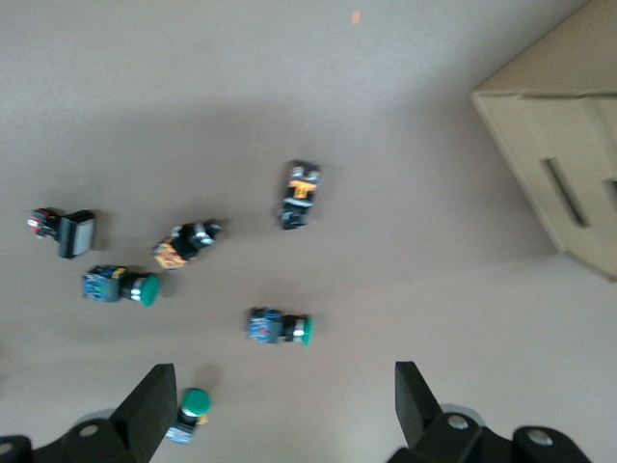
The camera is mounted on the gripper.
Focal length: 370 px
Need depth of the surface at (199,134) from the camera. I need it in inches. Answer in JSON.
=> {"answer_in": 15.9}
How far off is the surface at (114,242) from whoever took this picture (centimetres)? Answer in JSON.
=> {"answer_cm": 44.3}
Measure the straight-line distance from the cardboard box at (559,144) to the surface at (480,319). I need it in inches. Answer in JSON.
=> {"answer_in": 10.7}
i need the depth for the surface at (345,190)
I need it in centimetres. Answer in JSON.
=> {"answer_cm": 43.2}
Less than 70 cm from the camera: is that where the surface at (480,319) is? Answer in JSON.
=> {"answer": true}
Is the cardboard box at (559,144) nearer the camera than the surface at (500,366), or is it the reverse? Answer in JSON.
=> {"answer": "cardboard box at (559,144)"}
